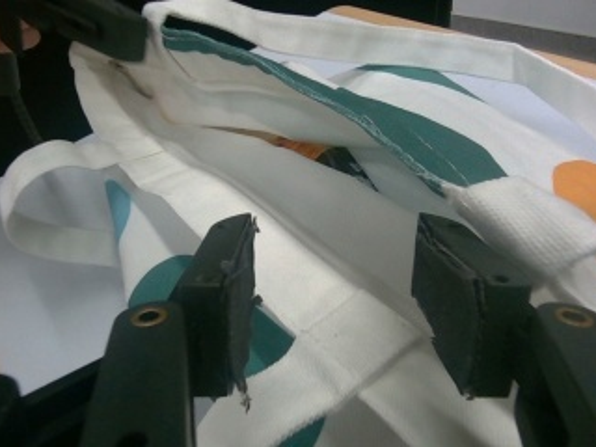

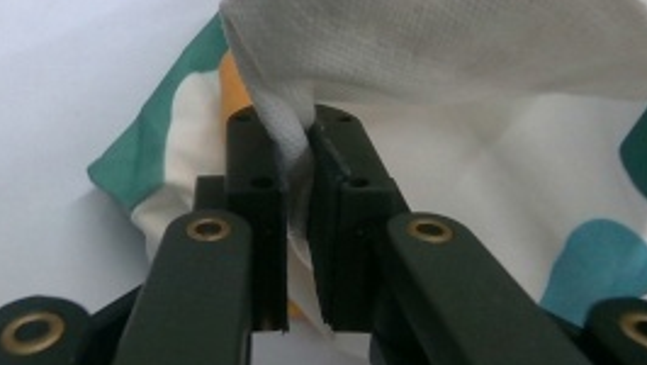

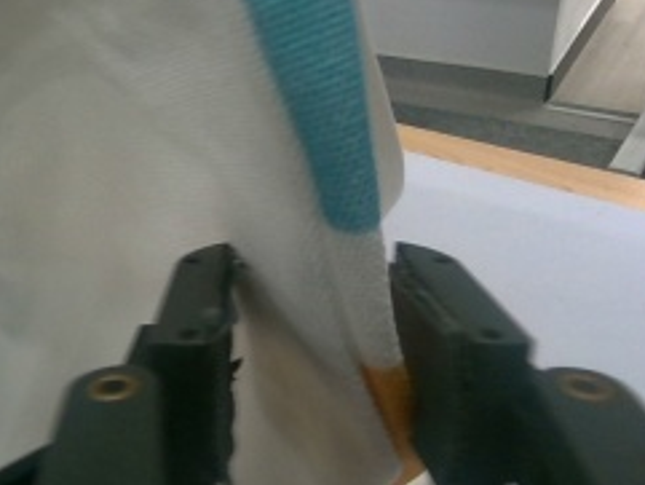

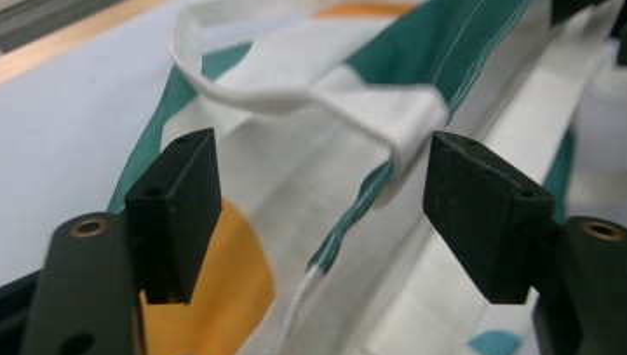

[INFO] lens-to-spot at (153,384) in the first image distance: 5.4 cm
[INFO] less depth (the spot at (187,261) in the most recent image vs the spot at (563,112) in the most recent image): the spot at (187,261) in the most recent image
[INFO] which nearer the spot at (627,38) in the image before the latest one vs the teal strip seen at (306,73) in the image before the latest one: the teal strip seen at (306,73) in the image before the latest one
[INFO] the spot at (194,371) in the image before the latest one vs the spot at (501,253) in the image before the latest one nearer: the spot at (194,371) in the image before the latest one
